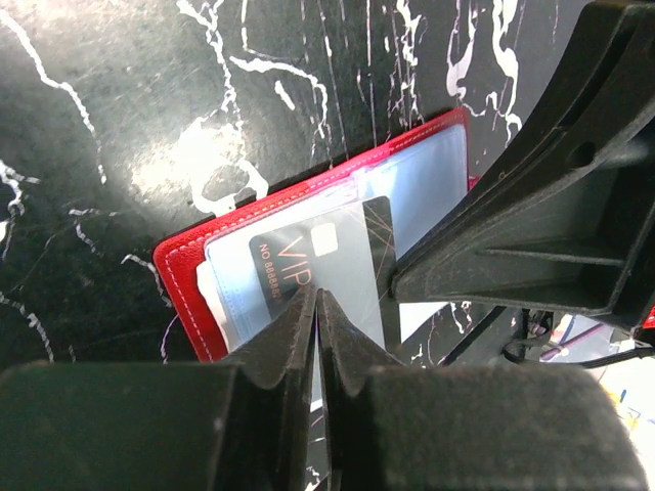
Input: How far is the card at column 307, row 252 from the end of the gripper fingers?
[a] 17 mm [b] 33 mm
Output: [a] 17 mm
